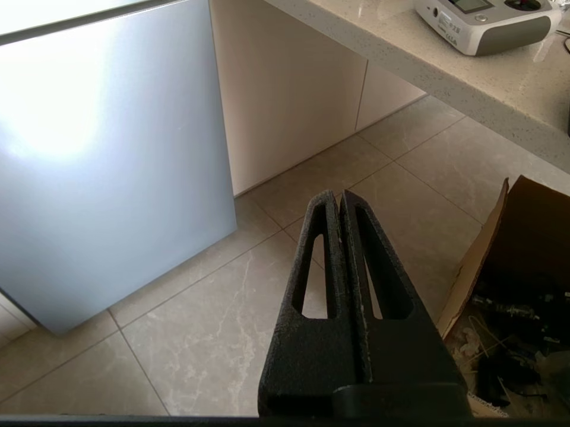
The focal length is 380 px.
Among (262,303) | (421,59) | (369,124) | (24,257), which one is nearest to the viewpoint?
(421,59)

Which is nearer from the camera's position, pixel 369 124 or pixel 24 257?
pixel 24 257

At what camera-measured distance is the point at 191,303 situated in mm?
1216

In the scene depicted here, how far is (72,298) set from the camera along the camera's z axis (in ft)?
3.482

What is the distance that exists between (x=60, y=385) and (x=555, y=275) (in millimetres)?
1479

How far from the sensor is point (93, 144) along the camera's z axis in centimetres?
82.6

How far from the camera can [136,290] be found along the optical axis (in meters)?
1.236

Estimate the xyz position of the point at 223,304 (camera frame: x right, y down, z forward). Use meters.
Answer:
(-0.192, 0.285, 1.217)

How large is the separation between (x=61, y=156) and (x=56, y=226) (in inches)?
7.21

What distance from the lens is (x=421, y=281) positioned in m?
1.272

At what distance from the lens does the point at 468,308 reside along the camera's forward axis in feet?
3.888

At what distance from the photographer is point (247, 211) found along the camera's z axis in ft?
4.756

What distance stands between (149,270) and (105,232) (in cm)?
24.1

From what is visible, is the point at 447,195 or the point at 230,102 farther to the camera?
the point at 447,195

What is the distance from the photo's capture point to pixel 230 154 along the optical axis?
4.023ft

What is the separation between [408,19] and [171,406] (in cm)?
105.2

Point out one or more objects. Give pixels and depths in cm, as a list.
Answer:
- tiled floor (209, 331): 116.0 cm
- open cardboard box (565, 285): 115.3 cm

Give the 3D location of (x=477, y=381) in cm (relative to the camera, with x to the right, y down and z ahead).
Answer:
(53.8, 47.2, 104.3)
